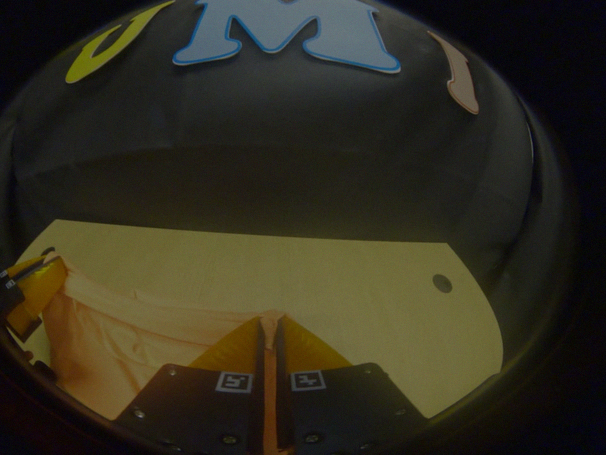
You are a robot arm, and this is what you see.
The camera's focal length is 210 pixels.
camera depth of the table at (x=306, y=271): 30.1 cm
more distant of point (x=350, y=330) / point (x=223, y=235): point (x=223, y=235)
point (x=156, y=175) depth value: 25.5 cm
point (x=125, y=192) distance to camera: 25.7 cm
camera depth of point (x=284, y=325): 11.6 cm
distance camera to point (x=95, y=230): 25.7 cm
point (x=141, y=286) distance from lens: 20.5 cm
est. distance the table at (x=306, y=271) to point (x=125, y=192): 36.0 cm
